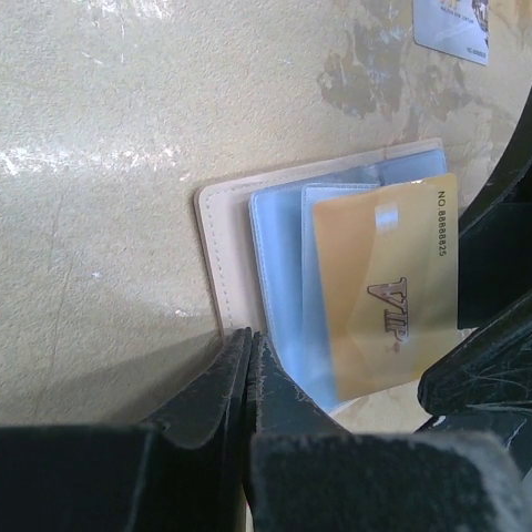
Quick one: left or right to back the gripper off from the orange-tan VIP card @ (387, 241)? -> Left.
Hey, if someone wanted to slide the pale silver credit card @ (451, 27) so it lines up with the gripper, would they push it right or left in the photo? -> Left.
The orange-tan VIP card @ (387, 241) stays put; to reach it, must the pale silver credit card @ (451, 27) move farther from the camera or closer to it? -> Closer.
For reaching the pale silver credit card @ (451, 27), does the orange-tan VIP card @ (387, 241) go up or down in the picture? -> Up.
